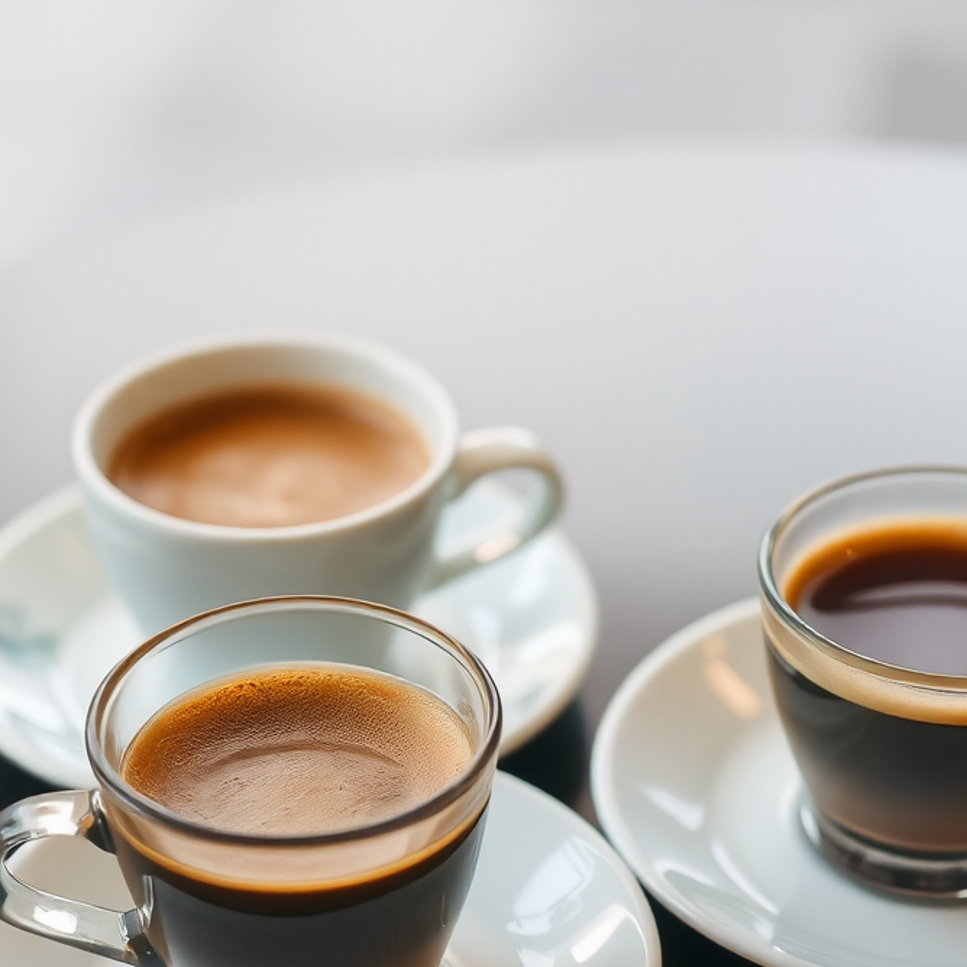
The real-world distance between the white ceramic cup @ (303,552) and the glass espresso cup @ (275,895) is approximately 11 centimetres.
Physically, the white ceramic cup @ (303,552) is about 9 centimetres in length.
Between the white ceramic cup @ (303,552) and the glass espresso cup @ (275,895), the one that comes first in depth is the glass espresso cup.
